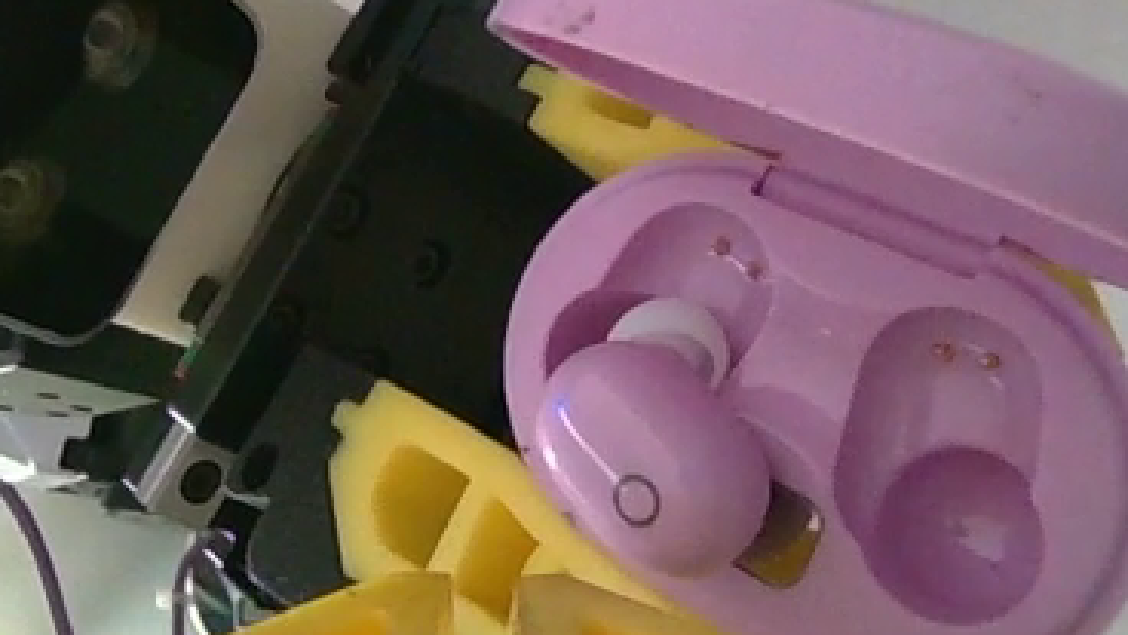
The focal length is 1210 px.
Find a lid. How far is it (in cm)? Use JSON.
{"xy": [951, 127], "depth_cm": 8.7}
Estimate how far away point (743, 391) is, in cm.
11.2
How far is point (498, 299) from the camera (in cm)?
16.2
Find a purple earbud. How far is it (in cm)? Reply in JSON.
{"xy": [660, 470], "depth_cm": 10.3}
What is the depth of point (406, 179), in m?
0.16
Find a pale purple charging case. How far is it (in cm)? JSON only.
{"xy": [924, 388], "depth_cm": 11.1}
